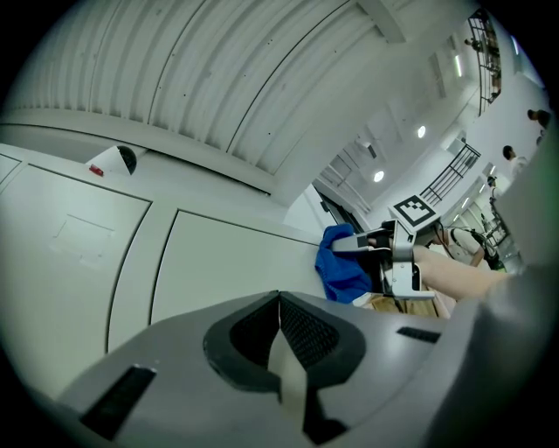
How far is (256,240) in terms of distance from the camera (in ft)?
0.571

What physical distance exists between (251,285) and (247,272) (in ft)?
0.049

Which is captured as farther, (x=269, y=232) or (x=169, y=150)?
(x=169, y=150)

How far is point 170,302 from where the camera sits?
0.254ft

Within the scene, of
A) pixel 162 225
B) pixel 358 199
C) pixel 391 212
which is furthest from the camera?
pixel 358 199

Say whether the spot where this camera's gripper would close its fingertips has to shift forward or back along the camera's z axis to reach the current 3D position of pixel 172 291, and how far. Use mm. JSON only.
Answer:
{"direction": "back", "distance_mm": 27}

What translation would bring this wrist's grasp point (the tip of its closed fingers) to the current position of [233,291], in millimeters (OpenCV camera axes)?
(-50, 9, 5)

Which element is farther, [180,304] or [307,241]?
[307,241]

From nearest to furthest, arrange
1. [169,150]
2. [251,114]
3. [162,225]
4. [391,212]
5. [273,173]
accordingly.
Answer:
1. [162,225]
2. [391,212]
3. [169,150]
4. [251,114]
5. [273,173]

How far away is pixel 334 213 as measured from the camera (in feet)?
13.663

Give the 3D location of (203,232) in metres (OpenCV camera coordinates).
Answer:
(-0.082, 0.007, 0.134)

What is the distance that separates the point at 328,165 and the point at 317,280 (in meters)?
4.362

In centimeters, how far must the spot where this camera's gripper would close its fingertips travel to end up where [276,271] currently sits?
5.2

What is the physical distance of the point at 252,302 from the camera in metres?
0.088

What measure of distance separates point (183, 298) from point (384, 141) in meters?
5.817

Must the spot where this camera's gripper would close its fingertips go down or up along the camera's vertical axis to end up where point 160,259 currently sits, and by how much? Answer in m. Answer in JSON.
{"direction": "up", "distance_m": 0.024}

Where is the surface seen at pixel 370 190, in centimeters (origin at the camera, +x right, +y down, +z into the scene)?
(403.7, -156.1, 497.6)

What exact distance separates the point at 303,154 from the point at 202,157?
81.5 cm

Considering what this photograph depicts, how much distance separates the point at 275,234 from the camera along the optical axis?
0.205 metres

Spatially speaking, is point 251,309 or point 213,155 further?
point 213,155

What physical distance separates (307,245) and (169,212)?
0.213 m

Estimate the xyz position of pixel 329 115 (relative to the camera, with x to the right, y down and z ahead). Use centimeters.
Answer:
(39.0, -83.3, 79.1)

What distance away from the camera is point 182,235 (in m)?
0.117

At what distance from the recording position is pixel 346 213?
186.29 inches

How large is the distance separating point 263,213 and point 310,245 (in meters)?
0.817

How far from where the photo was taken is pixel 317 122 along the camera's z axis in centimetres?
87.1

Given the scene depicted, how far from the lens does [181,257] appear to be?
0.341ft
